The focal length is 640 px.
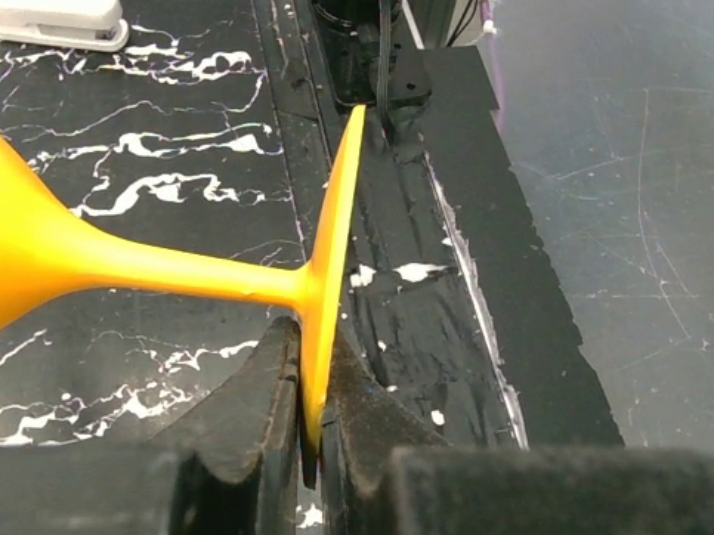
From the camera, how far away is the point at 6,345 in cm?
35.3

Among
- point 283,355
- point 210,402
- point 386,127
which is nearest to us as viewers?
point 210,402

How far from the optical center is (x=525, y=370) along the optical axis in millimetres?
369

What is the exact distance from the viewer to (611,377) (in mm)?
372

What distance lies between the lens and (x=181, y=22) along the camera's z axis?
483mm

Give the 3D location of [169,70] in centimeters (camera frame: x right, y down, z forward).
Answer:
(-13.8, -14.5, 45.9)

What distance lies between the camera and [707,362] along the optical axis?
1.253ft

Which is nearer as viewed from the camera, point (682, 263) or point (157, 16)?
point (682, 263)

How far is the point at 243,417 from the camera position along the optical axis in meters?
0.087

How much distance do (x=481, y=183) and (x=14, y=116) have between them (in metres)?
0.325

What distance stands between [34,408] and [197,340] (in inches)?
3.71

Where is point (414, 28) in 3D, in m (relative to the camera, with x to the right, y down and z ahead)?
(0.044, -0.183, 0.491)

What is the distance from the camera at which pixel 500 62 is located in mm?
484

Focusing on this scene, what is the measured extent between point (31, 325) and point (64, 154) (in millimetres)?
124

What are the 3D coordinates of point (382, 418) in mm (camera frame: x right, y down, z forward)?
(3, 21, 88)

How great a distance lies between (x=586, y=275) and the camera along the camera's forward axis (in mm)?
403

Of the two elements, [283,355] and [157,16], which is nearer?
[283,355]

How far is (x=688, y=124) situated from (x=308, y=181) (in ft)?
0.909

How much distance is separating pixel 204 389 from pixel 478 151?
0.786 feet

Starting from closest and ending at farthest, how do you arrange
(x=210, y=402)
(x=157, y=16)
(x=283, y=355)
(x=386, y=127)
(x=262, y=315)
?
(x=210, y=402) → (x=283, y=355) → (x=262, y=315) → (x=386, y=127) → (x=157, y=16)

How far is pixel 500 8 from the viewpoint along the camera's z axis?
0.512 meters

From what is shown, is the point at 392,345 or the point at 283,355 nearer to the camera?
the point at 283,355

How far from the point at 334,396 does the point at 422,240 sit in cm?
31.6
